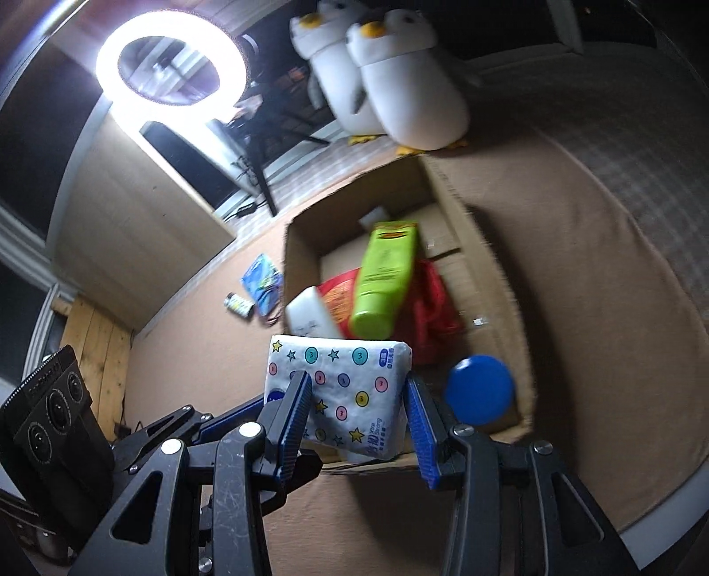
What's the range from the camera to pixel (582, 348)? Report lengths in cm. 15.5 centimeters
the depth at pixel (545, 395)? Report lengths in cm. 16.0 centimeters
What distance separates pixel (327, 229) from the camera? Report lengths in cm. 31.3 centimeters
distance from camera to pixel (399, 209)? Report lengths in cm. 29.4 centimeters
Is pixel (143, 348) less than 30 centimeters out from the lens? no
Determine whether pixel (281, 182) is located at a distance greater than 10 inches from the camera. yes
